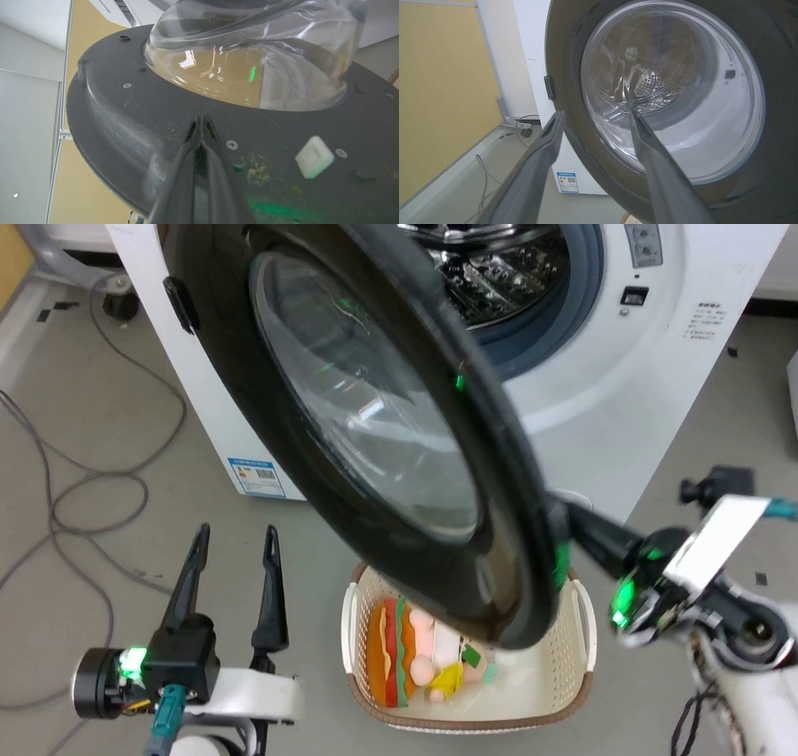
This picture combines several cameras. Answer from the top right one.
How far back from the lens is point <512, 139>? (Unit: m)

1.043 metres

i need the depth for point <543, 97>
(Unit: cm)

44.5 centimetres

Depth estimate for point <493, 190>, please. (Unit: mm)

718 millimetres

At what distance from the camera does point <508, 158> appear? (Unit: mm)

885 millimetres

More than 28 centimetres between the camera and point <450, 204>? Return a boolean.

True

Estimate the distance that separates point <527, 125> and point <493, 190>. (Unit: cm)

43.8 centimetres

